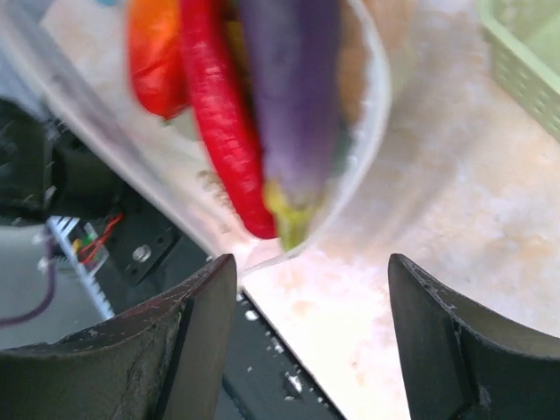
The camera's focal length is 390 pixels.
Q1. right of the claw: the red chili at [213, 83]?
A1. no

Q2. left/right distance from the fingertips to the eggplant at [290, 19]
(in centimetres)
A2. 0.9 to the left

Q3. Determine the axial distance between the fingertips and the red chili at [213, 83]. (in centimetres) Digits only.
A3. 7.1

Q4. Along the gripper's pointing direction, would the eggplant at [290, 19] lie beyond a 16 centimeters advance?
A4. no

